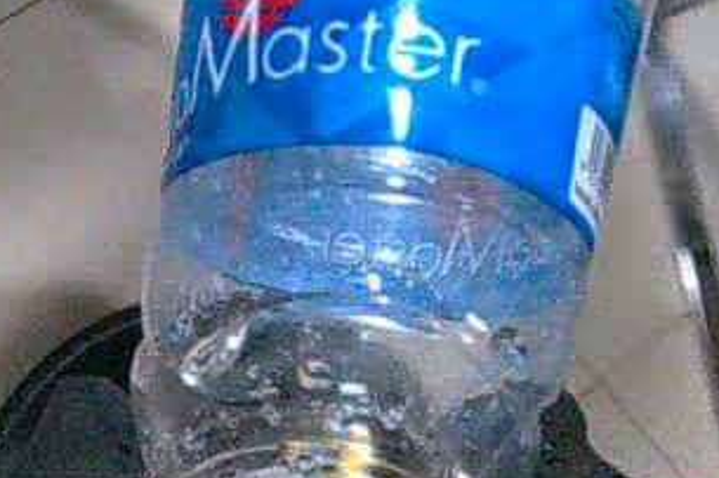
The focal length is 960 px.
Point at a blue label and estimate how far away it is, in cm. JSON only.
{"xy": [413, 45], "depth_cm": 8.2}
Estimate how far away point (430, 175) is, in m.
0.082
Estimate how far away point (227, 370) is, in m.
0.088
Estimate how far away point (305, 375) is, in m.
0.084
